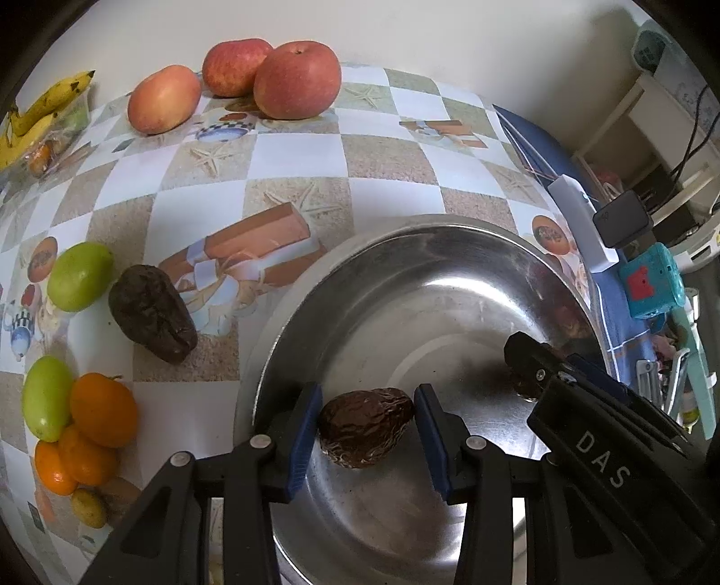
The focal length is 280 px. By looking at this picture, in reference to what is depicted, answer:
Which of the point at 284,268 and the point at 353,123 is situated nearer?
the point at 284,268

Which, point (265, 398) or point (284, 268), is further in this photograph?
point (284, 268)

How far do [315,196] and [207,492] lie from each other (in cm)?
15.8

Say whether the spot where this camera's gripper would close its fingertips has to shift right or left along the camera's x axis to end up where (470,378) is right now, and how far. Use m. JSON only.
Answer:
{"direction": "right", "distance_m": 0.061}

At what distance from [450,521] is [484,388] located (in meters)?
0.082

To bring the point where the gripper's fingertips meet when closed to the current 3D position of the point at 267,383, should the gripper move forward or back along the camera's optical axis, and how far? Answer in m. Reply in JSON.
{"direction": "back", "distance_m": 0.033}

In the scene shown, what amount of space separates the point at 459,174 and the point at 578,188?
180 millimetres

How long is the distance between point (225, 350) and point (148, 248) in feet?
0.277

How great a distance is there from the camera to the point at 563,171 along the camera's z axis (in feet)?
0.955

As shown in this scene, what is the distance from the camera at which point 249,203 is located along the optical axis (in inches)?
5.72

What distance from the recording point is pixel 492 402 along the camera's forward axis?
148 mm

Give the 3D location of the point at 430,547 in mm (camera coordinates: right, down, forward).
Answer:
(37, 130, 112)

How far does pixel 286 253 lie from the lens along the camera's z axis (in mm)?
144

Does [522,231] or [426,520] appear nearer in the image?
[426,520]

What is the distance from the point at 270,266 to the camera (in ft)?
0.462

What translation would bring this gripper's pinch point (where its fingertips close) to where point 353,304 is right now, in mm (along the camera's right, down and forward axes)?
(-5, -41, 3)

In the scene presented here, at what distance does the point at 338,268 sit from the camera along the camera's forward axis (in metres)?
0.117

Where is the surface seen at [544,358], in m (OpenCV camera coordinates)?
(0.080, 0.019, 0.104)

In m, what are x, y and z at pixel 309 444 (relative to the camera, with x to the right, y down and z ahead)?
(-0.020, 0.045, 0.090)

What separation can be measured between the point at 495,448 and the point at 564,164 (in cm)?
46.4

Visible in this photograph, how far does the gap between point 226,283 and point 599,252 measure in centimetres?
32.8

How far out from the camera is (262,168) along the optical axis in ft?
0.509

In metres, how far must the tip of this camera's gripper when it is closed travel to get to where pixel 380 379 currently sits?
0.011

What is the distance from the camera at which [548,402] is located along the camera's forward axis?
2.65 inches

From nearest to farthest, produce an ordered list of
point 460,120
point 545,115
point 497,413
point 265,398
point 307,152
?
point 265,398 → point 497,413 → point 307,152 → point 460,120 → point 545,115

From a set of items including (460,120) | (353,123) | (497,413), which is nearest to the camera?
(497,413)

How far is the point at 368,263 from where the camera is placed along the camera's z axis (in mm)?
129
